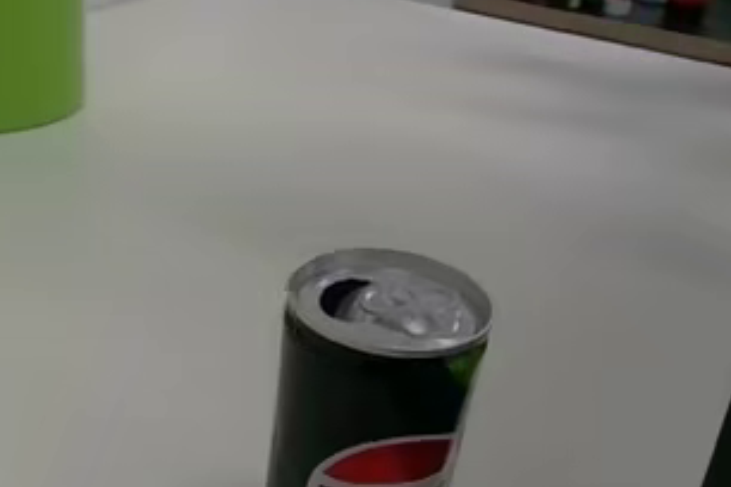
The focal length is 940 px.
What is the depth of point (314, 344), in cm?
22.7
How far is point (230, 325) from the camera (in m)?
0.415
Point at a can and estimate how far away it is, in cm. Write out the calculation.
Position in the image: (376, 385)
Edge pixels: (274, 435), (454, 454)
Span in pixels = sqrt((454 - 274)^2 + (454 - 435)^2) = 181 px
True span ≈ 4.7 cm
Depth = focal length * true span / span in pixels = 940 * 4.7 / 181 = 24.4 cm
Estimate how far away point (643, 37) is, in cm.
148.8
